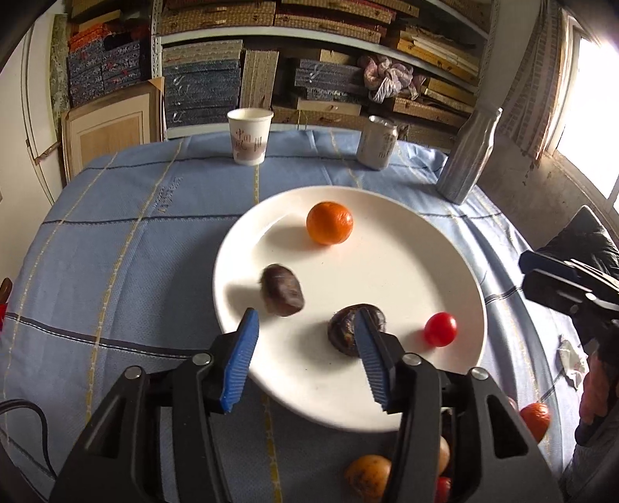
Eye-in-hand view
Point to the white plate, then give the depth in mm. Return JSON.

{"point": [342, 394], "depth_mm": 146}

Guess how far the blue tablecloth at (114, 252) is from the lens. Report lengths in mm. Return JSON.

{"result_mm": 206}

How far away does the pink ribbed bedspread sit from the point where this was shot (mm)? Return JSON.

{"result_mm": null}

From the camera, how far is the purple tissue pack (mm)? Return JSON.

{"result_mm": null}

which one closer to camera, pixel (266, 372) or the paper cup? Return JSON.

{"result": "pixel (266, 372)"}

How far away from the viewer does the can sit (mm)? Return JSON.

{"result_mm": 375}

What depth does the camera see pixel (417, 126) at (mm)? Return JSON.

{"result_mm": 1149}

